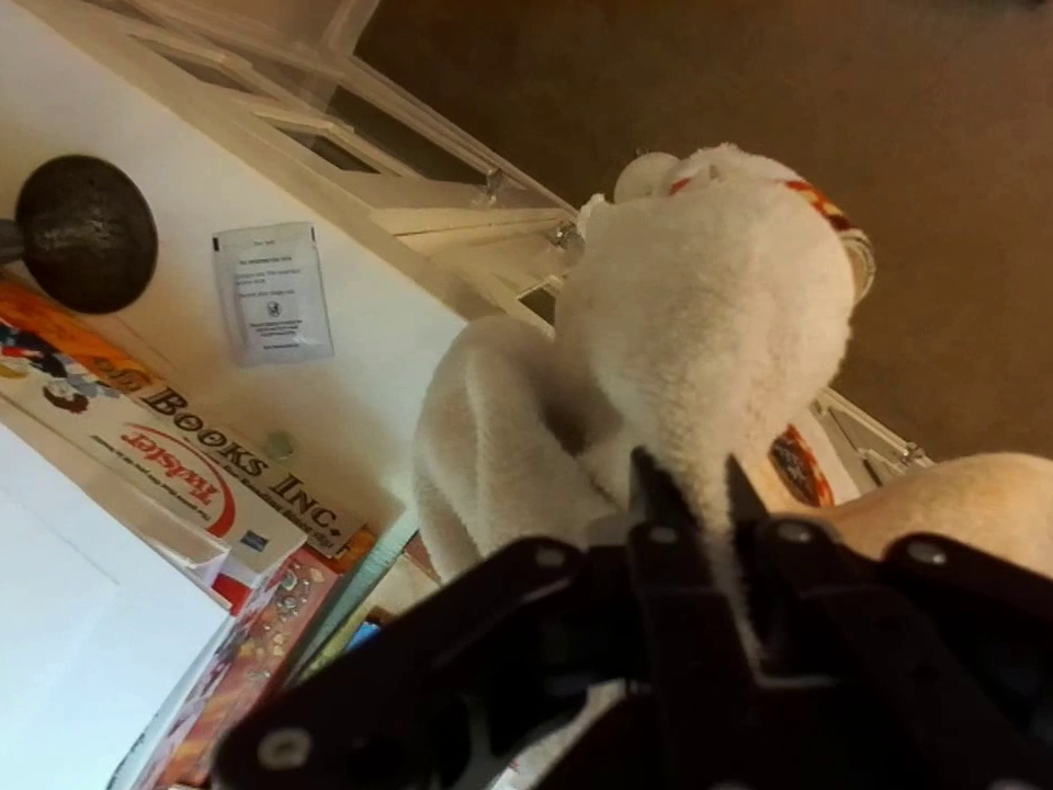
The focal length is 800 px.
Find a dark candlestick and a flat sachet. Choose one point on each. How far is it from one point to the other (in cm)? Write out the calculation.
Dark candlestick: pixel (89, 233), depth ≈ 47.1 cm
Flat sachet: pixel (274, 295), depth ≈ 46.9 cm
Gap in the image plane ≈ 11.5 cm
Depth gap = 47.1 - 46.9 = 0.2 cm
Straight-line distance = sqrt(gap in the image plane^2 + depth gap^2) = sqrt(11.5^2 + 0.2^2) = 11.5 cm
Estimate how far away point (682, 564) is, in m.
0.117
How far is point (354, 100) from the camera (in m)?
1.219
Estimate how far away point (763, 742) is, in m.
0.076
